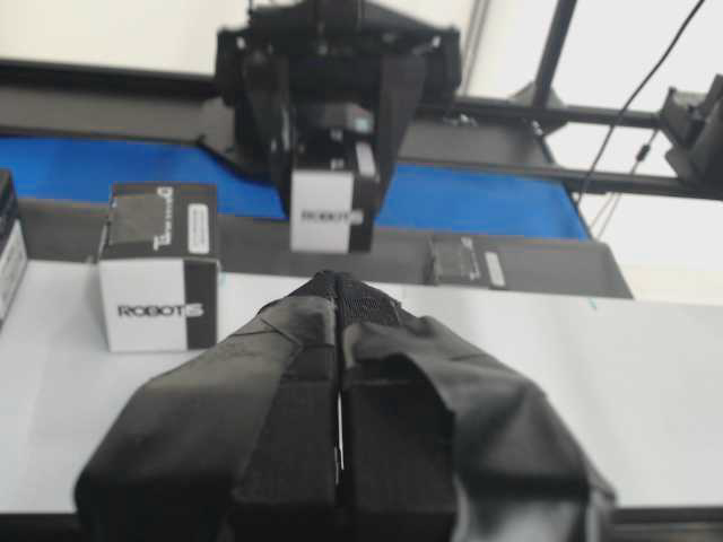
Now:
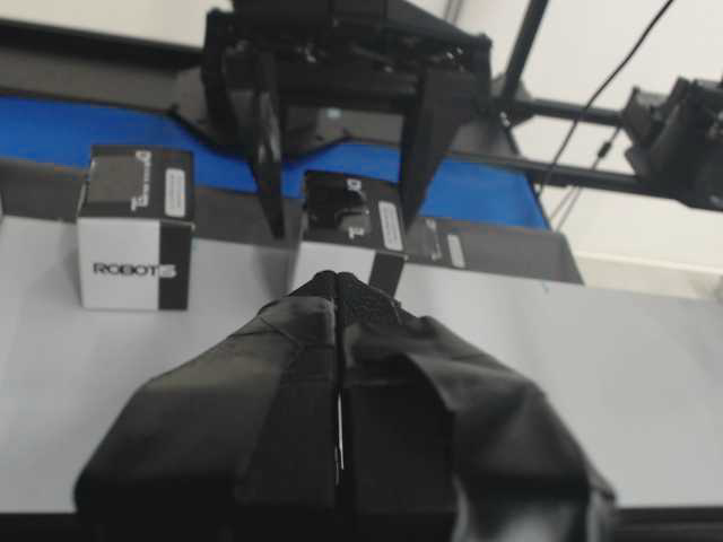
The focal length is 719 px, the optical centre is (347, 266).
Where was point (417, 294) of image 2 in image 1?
[455, 314]
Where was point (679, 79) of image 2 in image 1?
[717, 77]
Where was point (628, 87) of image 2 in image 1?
[664, 88]
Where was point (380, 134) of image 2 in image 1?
[415, 152]
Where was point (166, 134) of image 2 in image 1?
[194, 165]
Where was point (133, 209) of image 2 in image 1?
[156, 248]
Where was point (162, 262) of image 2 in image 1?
[188, 301]
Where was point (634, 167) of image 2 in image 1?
[675, 169]
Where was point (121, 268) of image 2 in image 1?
[146, 309]
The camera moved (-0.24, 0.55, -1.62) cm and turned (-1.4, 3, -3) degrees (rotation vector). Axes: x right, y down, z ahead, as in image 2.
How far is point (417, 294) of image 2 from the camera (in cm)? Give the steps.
Same point in image 1: (455, 314)
Lens distortion: small
With the camera's turn undone = (455, 314) rotated by (1.4, -3, 3) degrees = (414, 301)
Disparity in y = 301 − 294 = 7 px, too small to triangulate
Depth by eye ≈ 39.6 cm
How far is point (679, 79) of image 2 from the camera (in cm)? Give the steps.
Same point in image 1: (717, 77)
Lens distortion: small
With the camera's turn undone = (717, 77) rotated by (1.4, -3, 3) degrees = (682, 81)
Disparity in x = 682 − 679 = 3 px, too small to triangulate
Depth by eye ≈ 90.0 cm
